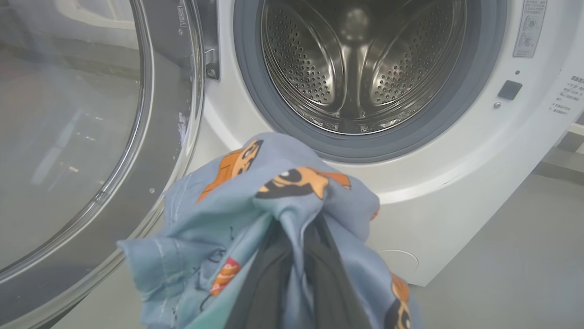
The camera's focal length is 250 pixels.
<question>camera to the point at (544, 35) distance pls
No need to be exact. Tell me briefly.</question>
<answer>256 mm or so.</answer>
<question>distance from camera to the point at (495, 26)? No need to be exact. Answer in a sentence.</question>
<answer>The camera is 261 mm from the point at (495, 26).</answer>
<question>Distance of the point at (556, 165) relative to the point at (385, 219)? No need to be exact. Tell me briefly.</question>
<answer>Straight line: 1157 mm.</answer>
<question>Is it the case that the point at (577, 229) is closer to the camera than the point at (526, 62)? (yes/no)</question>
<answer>no</answer>
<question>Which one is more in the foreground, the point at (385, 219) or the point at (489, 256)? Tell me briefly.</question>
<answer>Should be the point at (385, 219).</answer>
